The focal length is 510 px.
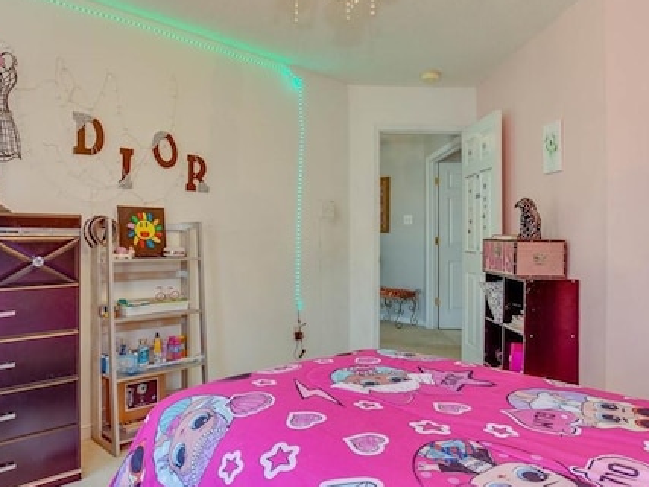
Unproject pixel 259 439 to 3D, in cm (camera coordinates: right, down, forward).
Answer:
(-16, 46, 121)

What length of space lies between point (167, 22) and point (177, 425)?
2.45 metres

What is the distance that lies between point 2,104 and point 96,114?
0.48 m

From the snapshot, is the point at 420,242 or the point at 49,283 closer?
the point at 49,283

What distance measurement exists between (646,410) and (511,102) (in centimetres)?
268

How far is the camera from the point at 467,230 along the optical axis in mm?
4350

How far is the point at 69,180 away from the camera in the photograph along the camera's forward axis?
8.61 ft

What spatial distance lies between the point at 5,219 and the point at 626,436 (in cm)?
224

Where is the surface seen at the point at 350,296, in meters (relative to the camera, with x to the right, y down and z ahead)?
(0.21, 0.44, 4.30)

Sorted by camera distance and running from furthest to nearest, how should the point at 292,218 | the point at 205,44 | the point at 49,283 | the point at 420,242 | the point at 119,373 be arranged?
the point at 420,242, the point at 292,218, the point at 205,44, the point at 119,373, the point at 49,283

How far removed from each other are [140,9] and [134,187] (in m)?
1.00

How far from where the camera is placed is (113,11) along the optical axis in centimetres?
276

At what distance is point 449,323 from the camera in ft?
19.3

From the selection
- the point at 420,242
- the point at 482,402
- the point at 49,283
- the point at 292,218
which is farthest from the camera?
the point at 420,242

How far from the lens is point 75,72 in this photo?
2.63m

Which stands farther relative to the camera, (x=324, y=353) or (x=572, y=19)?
(x=324, y=353)

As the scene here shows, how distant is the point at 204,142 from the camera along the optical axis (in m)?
3.25

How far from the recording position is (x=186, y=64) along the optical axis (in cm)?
312

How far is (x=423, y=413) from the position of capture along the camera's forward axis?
139 centimetres

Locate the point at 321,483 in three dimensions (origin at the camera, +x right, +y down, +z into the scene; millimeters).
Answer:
(-8, 480, 1038)

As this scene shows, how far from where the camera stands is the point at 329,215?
409cm

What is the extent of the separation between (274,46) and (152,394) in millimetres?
2312

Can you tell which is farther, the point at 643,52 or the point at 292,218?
the point at 292,218
